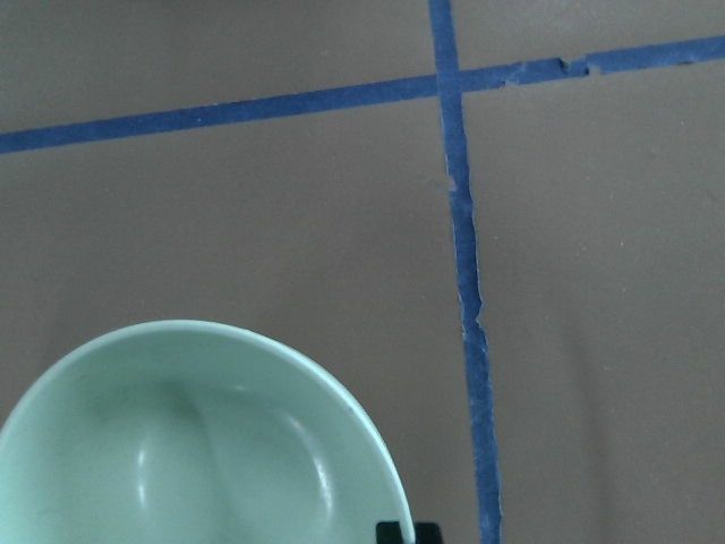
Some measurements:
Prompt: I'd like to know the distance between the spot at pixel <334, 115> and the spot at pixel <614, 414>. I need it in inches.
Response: Somewhere around 7 inches.

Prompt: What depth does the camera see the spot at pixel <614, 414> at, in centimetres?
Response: That's 21 centimetres.

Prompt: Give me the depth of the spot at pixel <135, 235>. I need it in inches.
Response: The depth is 9 inches.

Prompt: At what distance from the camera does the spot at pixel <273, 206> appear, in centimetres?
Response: 23 centimetres, roughly.

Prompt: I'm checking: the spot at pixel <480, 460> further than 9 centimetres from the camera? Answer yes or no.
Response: Yes.

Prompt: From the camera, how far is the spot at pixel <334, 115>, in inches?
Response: 9 inches or so.

